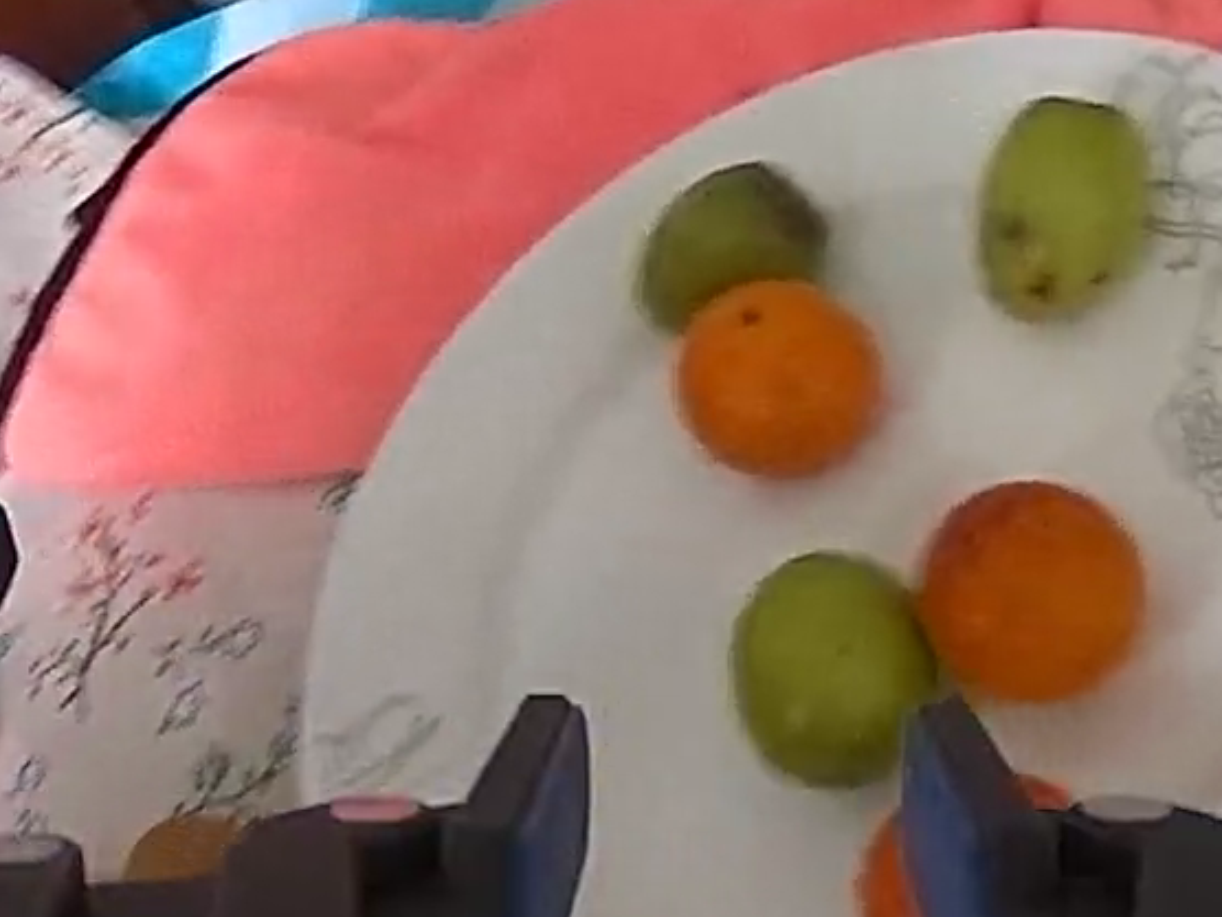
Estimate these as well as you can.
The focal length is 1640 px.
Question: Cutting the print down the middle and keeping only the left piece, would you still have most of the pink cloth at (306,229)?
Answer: yes

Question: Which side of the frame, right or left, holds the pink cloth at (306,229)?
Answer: left

